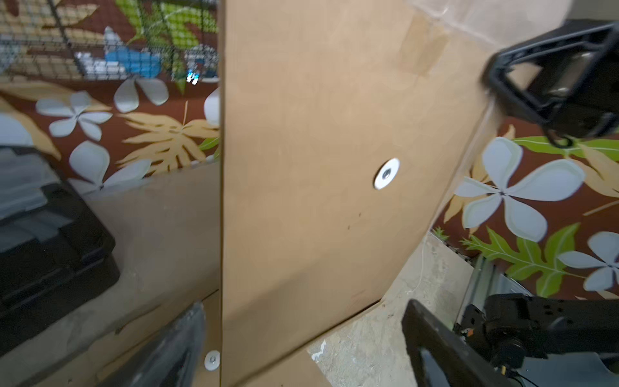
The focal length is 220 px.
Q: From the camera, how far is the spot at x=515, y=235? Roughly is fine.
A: 58cm
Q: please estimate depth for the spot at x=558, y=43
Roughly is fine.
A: 15cm
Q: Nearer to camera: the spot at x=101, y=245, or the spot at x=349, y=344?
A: the spot at x=101, y=245
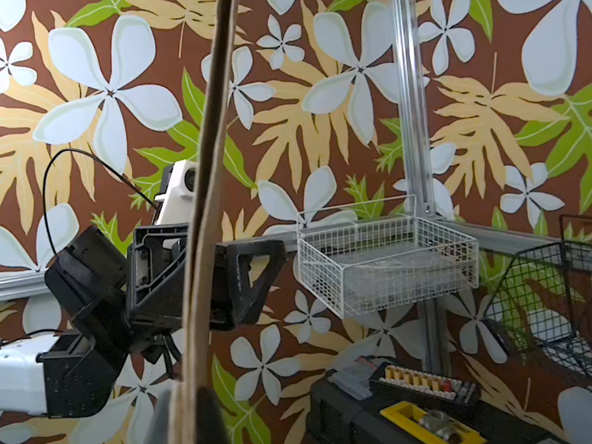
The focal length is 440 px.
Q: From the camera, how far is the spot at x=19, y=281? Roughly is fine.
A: 65cm
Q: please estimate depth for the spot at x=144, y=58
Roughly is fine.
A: 71cm
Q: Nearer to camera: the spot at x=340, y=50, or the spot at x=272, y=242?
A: the spot at x=272, y=242
